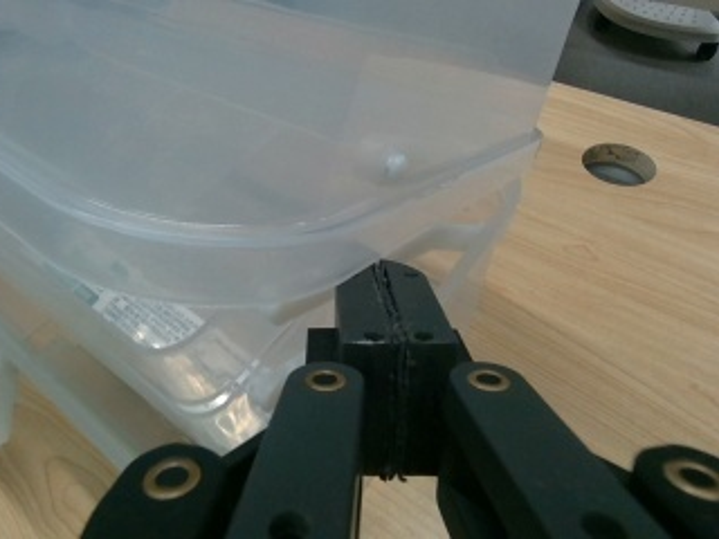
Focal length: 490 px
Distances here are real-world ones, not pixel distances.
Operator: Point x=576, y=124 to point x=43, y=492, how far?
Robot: 43.4 centimetres
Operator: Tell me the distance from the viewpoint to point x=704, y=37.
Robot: 154.8 centimetres
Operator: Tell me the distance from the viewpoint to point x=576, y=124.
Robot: 40.2 centimetres
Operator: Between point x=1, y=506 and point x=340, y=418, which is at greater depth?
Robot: Point x=1, y=506
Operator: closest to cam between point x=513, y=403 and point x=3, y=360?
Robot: Point x=513, y=403
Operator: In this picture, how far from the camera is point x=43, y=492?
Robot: 22.7 centimetres
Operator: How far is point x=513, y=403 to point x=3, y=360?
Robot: 19.2 centimetres
